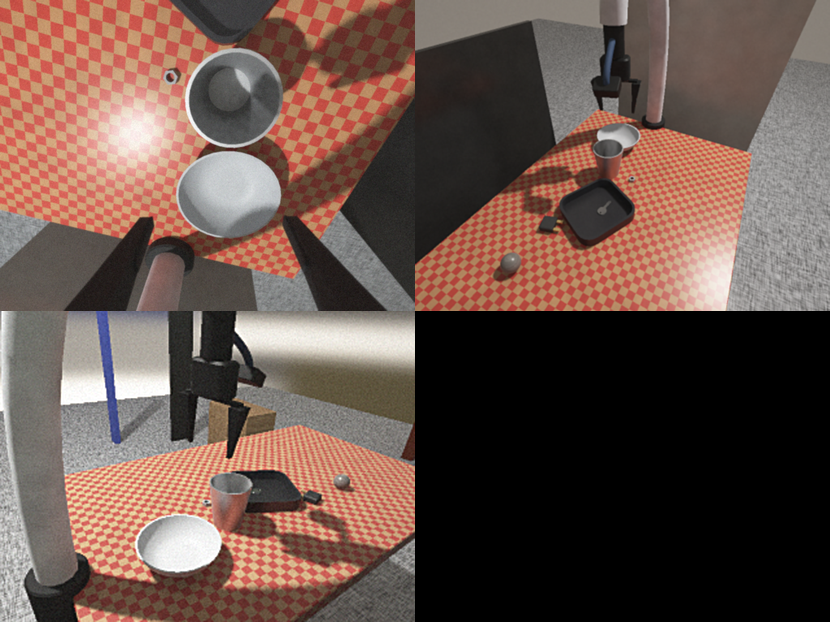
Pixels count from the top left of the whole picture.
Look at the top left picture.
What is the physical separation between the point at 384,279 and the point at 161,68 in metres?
2.15

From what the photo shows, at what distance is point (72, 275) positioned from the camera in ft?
1.63

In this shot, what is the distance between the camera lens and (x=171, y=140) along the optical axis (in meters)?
0.30

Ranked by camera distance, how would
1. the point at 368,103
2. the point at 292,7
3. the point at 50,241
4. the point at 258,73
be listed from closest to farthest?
1. the point at 258,73
2. the point at 292,7
3. the point at 368,103
4. the point at 50,241

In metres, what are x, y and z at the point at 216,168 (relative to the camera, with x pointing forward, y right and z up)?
(0.308, 0.013, -0.020)

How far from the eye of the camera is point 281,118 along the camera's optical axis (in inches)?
10.87

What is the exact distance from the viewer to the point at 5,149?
1.050ft

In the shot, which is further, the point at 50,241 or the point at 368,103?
the point at 50,241

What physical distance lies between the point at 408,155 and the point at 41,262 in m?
0.96

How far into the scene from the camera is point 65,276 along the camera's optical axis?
0.49 metres

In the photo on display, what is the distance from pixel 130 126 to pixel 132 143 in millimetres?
25

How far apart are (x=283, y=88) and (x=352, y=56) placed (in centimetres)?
8.2

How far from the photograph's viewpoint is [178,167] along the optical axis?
0.32 m

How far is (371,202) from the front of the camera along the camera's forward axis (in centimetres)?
60.2

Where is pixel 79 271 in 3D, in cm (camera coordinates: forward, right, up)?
(50.8, -31.7, -28.5)

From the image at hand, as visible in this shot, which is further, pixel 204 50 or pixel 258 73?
pixel 204 50

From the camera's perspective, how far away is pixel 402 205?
20.23 inches

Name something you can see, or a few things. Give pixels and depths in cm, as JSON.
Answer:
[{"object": "nut", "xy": [166, 79], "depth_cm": 25.8}, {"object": "cup", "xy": [234, 97], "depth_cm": 26.4}, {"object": "bowl", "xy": [228, 194], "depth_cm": 32.5}]
